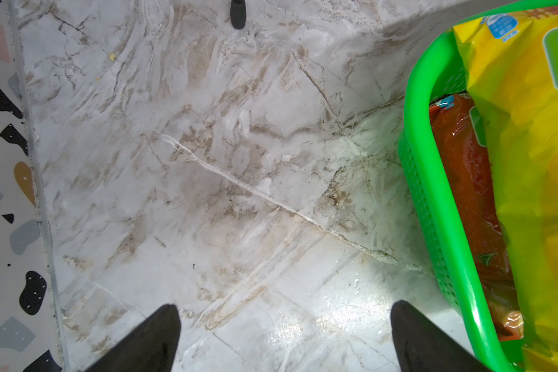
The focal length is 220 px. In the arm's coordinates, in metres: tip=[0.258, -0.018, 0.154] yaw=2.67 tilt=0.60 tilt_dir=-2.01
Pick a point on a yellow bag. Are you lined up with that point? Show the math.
Yellow bag: at (529, 53)
Spot straight below the gripper: (287, 257)
Offset right in the image ≈ 0.133 m
Offset up in the image ≈ 0.122 m
Image right, in the arm's axes = (cos(yaw), sin(yaw)) = (cos(2.67), sin(2.67)) = (-0.891, 0.454)
Image up, in the arm's axes = (-sin(yaw), cos(yaw)) = (-0.454, -0.891)
Move = offset right × image right + offset up × image up = 0.133 × (-0.891, 0.454) + 0.122 × (-0.454, -0.891) = (-0.174, -0.048) m
New position = tip + move = (0.258, -0.018) + (-0.174, -0.048) = (0.084, -0.066) m
Length of the move = √((-0.174)² + (-0.048)²) = 0.180 m
Lined up (within 0.02 m)? 0.180 ≥ 0.02, so no
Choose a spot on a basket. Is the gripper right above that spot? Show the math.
Basket: at (436, 78)
Spot straight below the gripper: (287, 257)
Offset right in the image ≈ 0.107 m
Offset up in the image ≈ 0.131 m
Image right, in the arm's axes = (cos(yaw), sin(yaw)) = (cos(2.67), sin(2.67)) = (-0.891, 0.454)
Image up, in the arm's axes = (-sin(yaw), cos(yaw)) = (-0.454, -0.891)
Move = offset right × image right + offset up × image up = 0.107 × (-0.891, 0.454) + 0.131 × (-0.454, -0.891) = (-0.155, -0.068) m
New position = tip + move = (0.258, -0.018) + (-0.155, -0.068) = (0.103, -0.086) m
Length of the move = √((-0.155)² + (-0.068)²) = 0.169 m
Lined up (within 0.02 m)? 0.169 ≥ 0.02, so no
